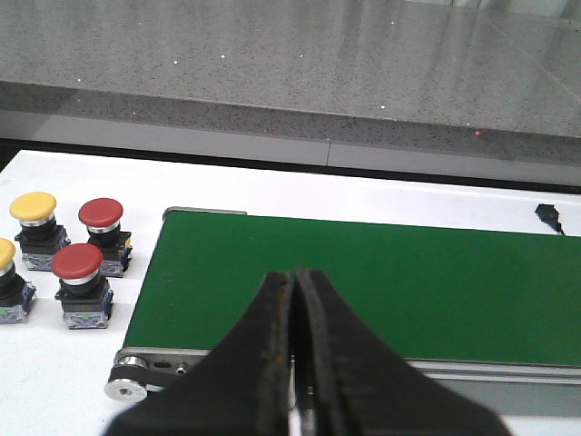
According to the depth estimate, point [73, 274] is 35 centimetres from the camera.
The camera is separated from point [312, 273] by 12 centimetres.
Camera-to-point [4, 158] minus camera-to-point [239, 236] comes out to 19 centimetres.
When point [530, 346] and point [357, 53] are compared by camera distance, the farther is point [357, 53].
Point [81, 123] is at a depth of 58 centimetres.
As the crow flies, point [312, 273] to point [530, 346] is 30 centimetres.
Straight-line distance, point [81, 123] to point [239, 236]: 31 centimetres.
